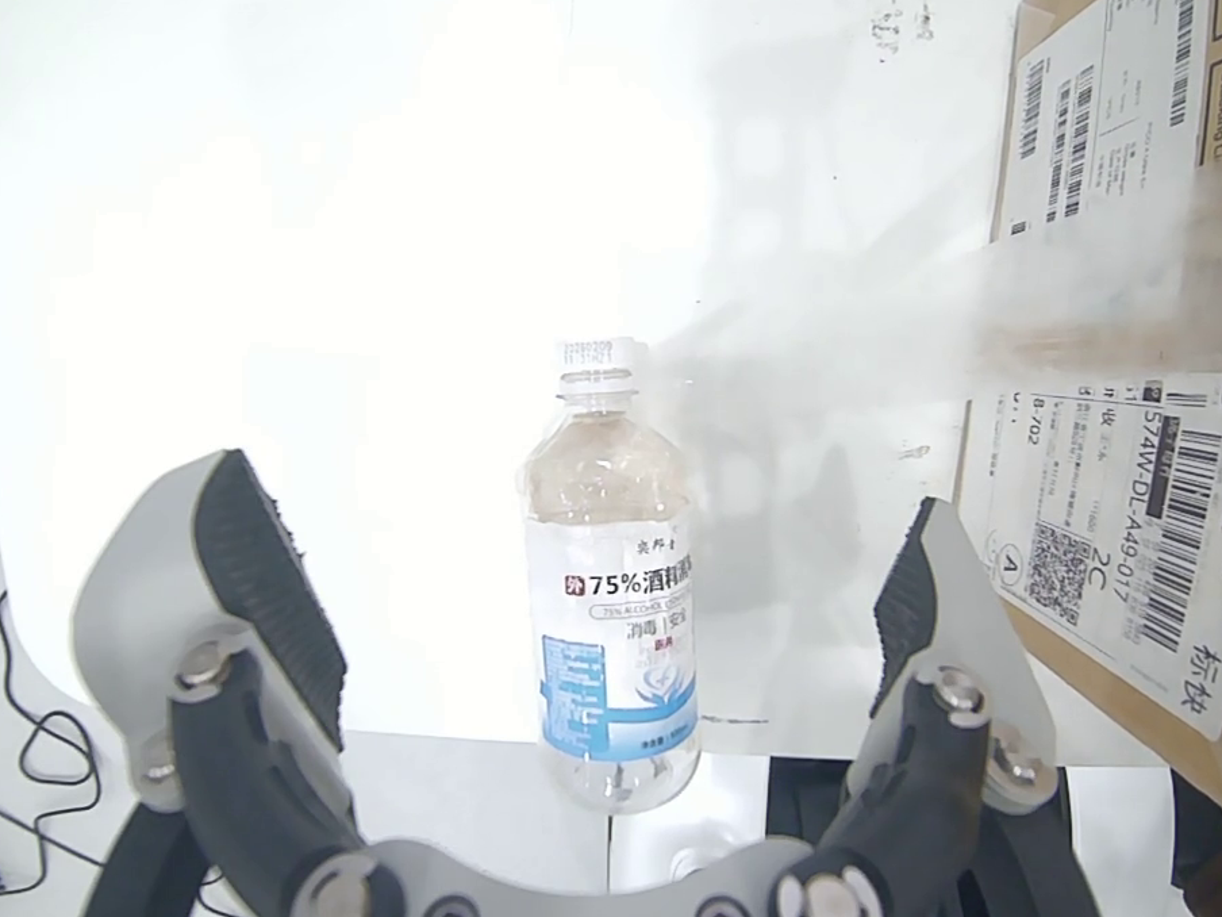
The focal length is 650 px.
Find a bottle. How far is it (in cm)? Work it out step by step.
Position in the image: (608, 488)
Edges: (601, 340), (619, 813)
Span in pixels = sqrt((619 - 601)**2 + (813 - 340)**2) = 473 px
Physical span ~ 17.1 cm
Depth = focal length * physical span / span in pixels = 650 * 17.1 / 473 = 23.5 cm
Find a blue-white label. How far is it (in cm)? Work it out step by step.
Position in the image: (614, 632)
Edges: (608, 525), (616, 760)
Span in pixels = sqrt((616 - 608)**2 + (760 - 525)**2) = 235 px
Physical span ~ 8.4 cm
Depth = focal length * physical span / span in pixels = 650 * 8.4 / 235 = 23.2 cm
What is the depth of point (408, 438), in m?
0.285
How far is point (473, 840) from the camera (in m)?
1.015
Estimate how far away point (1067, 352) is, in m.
0.205
